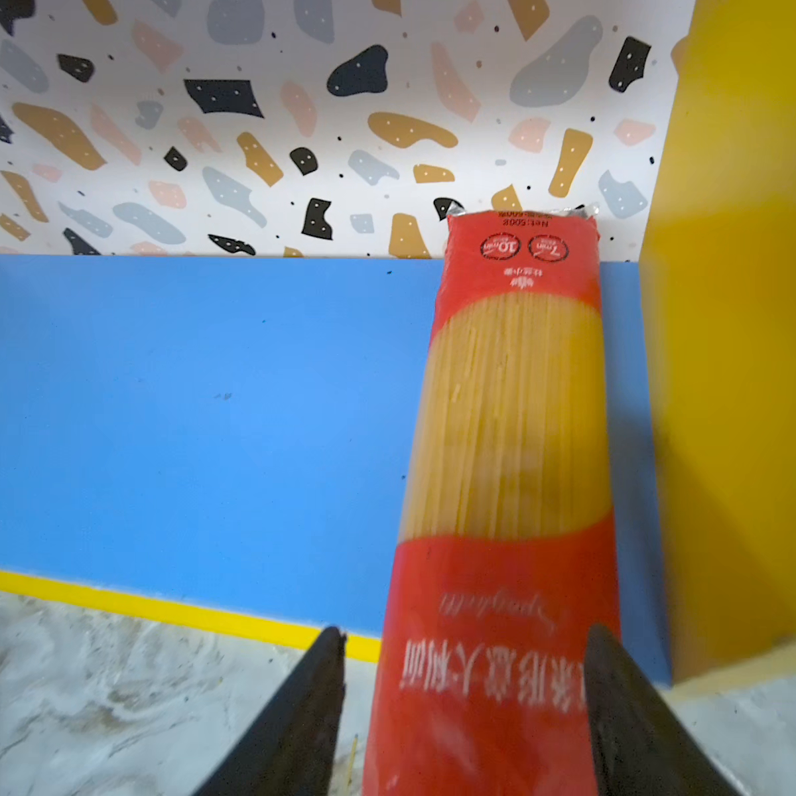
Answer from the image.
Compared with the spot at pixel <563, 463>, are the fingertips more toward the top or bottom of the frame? bottom
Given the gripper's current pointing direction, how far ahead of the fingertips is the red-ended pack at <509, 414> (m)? 0.095
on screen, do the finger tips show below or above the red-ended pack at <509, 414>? below
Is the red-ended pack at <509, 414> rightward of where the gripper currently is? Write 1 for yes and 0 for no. 1
